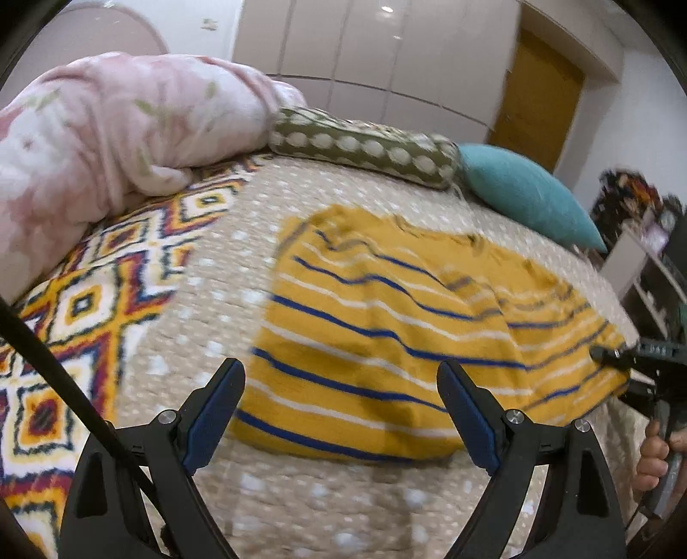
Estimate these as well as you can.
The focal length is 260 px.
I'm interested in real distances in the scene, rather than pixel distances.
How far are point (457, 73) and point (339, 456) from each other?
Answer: 227.7 cm
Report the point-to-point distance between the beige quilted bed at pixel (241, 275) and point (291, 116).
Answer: 41.3 cm
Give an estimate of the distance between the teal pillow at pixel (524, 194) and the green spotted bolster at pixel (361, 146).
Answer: 35.6 cm
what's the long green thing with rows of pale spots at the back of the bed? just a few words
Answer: a bolster pillow
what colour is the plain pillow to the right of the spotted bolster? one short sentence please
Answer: the plain pillow is teal.
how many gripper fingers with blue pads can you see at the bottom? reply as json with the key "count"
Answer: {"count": 2}
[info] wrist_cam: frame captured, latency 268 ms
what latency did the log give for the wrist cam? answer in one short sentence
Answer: the logged latency was 268 ms.
